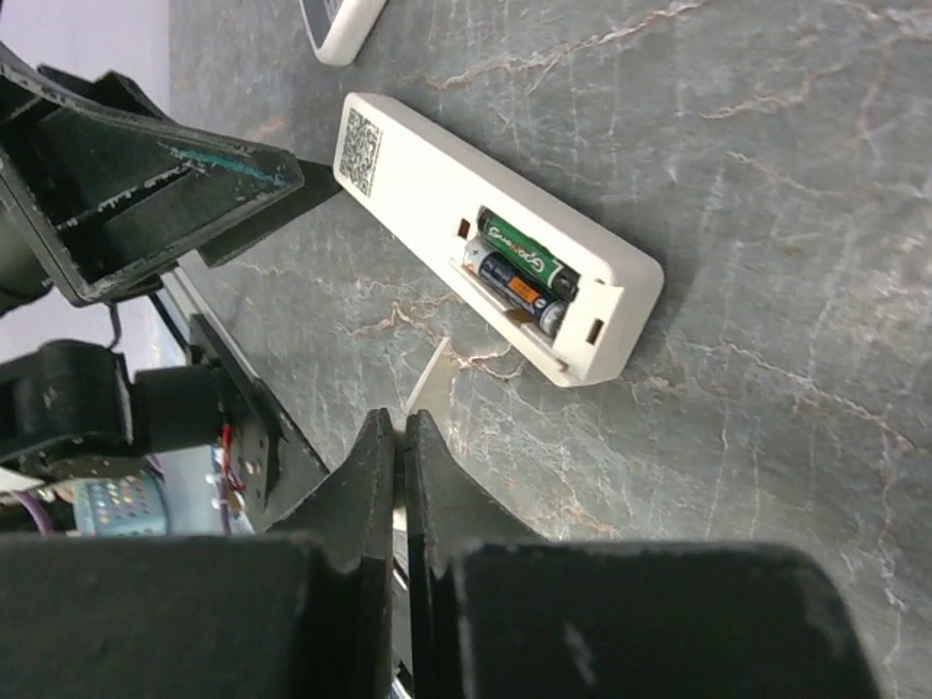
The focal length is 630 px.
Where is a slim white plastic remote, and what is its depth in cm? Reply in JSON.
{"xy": [414, 174], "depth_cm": 20.6}
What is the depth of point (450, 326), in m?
0.23
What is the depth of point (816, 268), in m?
0.12
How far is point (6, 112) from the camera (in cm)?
20.4
